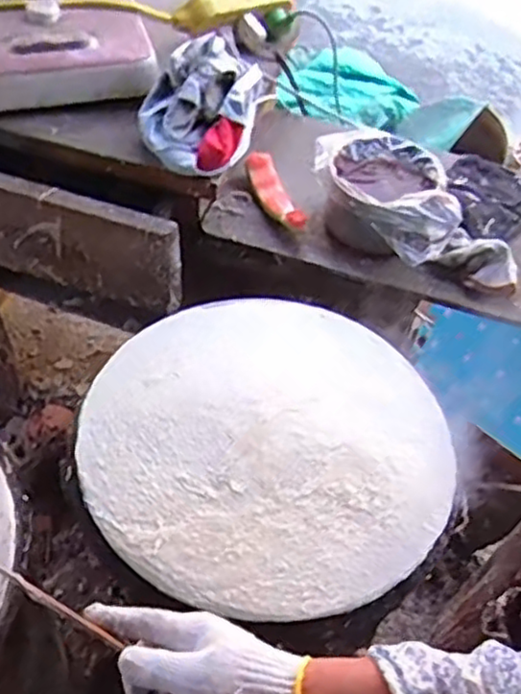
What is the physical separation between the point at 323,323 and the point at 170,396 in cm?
20.4

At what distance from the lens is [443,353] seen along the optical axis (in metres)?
1.568

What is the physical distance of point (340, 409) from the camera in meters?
0.722

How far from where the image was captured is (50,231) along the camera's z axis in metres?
0.867

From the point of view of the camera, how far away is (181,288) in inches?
35.73

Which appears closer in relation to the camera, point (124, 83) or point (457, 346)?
point (124, 83)

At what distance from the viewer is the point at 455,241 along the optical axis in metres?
0.878

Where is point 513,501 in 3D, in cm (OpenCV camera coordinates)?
(47.6, 29.0, 127.7)

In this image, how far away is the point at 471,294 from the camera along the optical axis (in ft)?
2.818

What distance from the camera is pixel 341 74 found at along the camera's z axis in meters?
1.904

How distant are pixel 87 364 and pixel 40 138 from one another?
67.9 cm

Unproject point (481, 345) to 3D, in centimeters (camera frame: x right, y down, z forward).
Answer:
(46.9, -0.3, 147.0)

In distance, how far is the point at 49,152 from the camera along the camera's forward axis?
864 mm

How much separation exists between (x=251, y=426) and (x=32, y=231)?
1.309 ft

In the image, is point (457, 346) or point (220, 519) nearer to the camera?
point (220, 519)

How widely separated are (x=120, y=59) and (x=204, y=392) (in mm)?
417

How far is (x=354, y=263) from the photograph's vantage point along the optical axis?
880mm

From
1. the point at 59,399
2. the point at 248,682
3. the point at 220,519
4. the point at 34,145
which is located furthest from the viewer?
the point at 59,399

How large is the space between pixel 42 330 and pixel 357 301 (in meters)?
0.840

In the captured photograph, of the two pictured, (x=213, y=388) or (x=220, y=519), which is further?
(x=213, y=388)

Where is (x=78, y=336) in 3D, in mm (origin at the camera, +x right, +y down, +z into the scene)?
(-391, -21, 1491)

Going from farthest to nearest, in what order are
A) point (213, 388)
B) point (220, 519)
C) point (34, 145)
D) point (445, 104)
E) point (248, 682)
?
point (445, 104), point (34, 145), point (213, 388), point (220, 519), point (248, 682)

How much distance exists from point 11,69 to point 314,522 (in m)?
0.635
